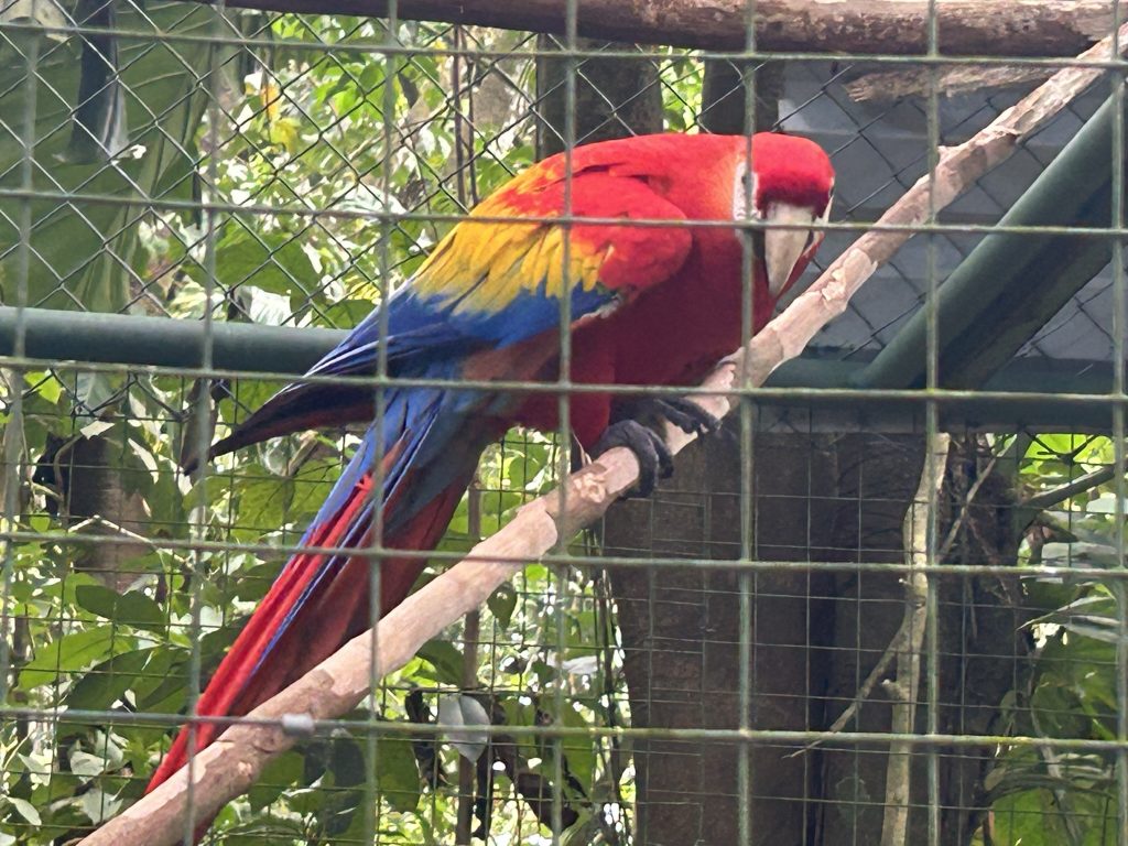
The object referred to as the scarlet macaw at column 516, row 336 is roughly 0.77 m long.
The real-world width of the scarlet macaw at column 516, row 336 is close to 0.26 m.
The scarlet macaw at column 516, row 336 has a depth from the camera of 1.65 m.
